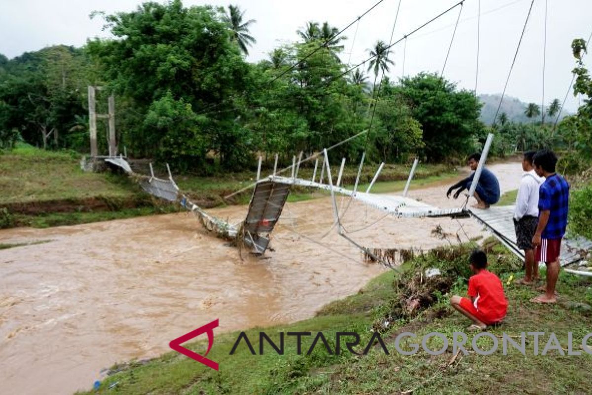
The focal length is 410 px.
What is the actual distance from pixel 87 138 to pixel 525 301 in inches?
971

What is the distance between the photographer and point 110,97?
1786 cm

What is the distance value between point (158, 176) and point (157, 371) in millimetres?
14306

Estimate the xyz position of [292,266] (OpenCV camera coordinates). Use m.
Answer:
(-0.08, 1.66, 9.77)

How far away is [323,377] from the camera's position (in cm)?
330

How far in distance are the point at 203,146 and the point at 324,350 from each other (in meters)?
15.3

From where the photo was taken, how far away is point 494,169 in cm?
3719

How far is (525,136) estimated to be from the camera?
160 feet

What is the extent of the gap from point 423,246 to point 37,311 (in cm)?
931

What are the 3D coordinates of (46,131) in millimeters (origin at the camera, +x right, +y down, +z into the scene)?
(-17673, -4667, 28797)

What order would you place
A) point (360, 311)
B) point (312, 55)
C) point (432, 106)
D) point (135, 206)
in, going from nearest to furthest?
point (360, 311)
point (135, 206)
point (312, 55)
point (432, 106)

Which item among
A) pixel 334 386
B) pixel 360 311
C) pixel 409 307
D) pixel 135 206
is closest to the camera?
pixel 334 386

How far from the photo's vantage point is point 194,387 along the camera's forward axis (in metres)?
4.04

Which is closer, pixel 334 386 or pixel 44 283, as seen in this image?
pixel 334 386

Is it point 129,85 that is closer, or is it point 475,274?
point 475,274

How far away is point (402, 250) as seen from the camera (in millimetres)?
7637

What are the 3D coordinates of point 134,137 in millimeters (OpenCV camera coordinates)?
(-8262, -3100, 20844)

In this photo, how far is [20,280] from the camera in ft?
28.2

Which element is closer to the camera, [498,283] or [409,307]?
[498,283]

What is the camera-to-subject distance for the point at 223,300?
7.61m

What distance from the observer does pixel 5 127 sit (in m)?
26.4

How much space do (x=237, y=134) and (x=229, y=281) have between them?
1098 centimetres

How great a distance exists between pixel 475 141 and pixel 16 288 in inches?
1375
